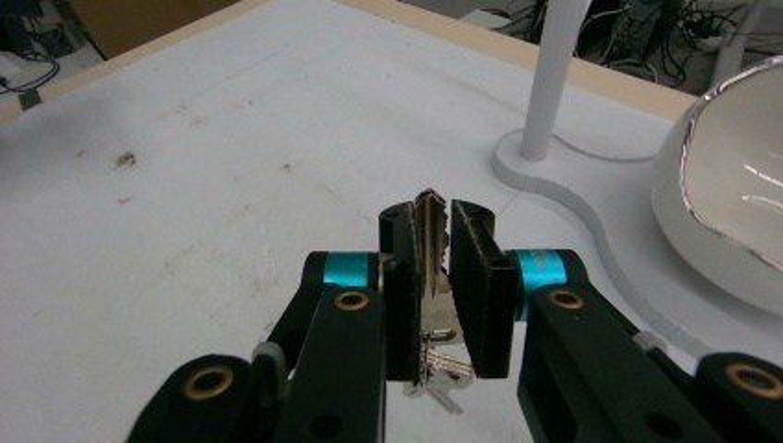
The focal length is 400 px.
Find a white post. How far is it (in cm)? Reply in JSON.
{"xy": [556, 35], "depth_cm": 23.6}
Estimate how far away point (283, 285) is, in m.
0.269
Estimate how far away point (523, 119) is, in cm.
35.6
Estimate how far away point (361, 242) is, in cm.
28.6
